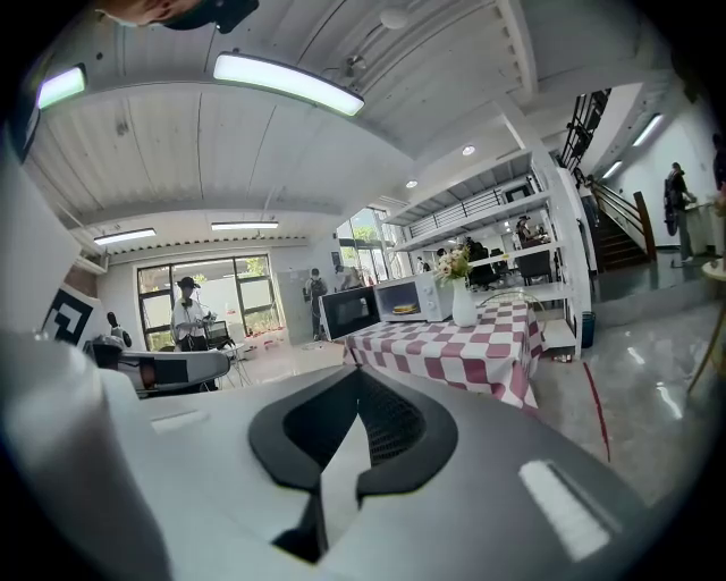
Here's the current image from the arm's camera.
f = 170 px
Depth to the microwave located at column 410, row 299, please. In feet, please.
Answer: Around 3.0ft.
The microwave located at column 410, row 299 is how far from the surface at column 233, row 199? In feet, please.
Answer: Around 10.2ft.
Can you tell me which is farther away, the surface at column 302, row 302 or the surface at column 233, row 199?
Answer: The surface at column 302, row 302.
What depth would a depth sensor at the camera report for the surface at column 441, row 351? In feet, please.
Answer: Around 1.6ft.
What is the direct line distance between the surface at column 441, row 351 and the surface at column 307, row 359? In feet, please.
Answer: Around 9.2ft.
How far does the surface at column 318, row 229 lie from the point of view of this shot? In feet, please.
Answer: Around 14.7ft.
